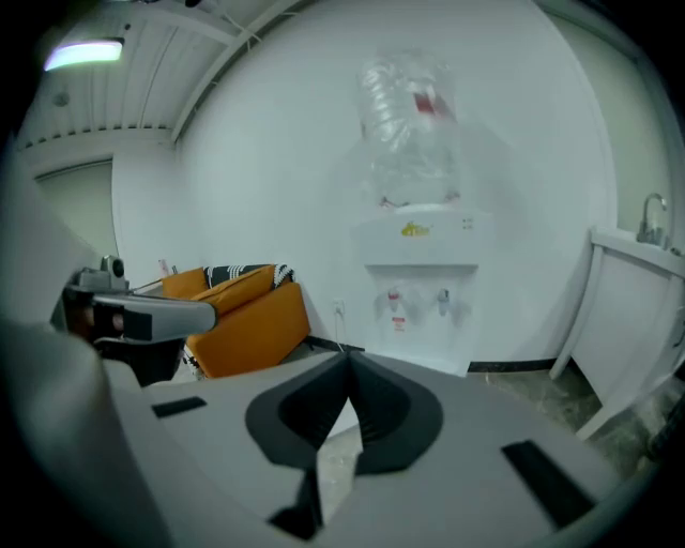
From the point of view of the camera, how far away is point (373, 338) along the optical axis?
453 millimetres

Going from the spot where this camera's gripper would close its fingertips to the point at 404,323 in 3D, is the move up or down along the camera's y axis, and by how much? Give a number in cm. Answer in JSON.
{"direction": "down", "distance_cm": 8.1}

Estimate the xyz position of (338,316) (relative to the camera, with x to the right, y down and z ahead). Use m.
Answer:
(-0.037, 0.265, 0.988)

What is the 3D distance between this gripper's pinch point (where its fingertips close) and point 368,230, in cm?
28.7

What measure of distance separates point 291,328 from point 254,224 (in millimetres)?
786

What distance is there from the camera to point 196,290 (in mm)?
1527

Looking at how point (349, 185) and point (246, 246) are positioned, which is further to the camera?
point (246, 246)

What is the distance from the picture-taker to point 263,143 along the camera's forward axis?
82.1 cm

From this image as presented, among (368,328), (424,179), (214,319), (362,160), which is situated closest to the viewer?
(214,319)

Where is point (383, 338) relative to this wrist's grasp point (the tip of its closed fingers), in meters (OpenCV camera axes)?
(0.121, 0.137, 0.340)

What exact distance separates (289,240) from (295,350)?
82.4 centimetres

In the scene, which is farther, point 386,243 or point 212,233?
point 212,233

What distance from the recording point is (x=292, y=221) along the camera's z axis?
0.905 metres

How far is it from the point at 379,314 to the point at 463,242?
0.270 meters

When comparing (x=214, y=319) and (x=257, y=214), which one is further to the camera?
(x=257, y=214)

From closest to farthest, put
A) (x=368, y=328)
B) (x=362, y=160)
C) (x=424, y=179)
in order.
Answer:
(x=424, y=179)
(x=368, y=328)
(x=362, y=160)

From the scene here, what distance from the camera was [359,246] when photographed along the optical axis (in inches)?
14.49

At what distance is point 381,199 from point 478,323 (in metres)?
0.387

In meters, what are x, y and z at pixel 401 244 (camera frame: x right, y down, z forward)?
(0.118, -0.060, 0.319)

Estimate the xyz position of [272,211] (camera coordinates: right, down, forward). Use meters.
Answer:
(-0.464, -0.401, 0.952)

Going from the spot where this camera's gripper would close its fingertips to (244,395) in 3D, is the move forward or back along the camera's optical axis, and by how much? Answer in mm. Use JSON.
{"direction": "back", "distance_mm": 60}

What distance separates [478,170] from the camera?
0.445m

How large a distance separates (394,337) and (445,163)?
1.526ft

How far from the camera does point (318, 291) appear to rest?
0.994 m

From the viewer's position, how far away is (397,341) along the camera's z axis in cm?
43.1

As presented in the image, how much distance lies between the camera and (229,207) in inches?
45.48

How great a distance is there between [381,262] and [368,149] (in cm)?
29.8
